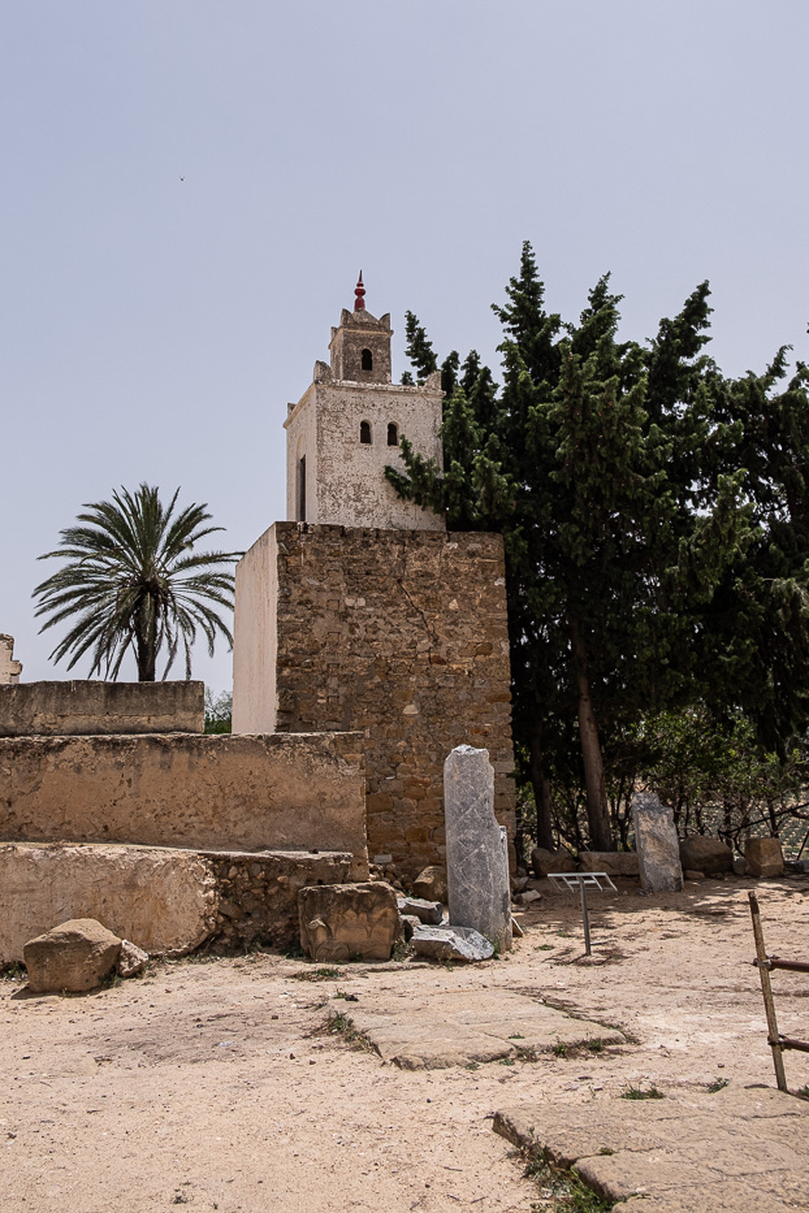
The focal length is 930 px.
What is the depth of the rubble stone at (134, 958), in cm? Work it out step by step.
Edge pixels: (124, 939), (124, 978)
True span ≈ 26.8 cm
Span in pixels = 978 - 939 = 39 px
Distance from the camera = focal length × true span / span in pixels = 930 × 26.8 / 39 = 639.1 cm
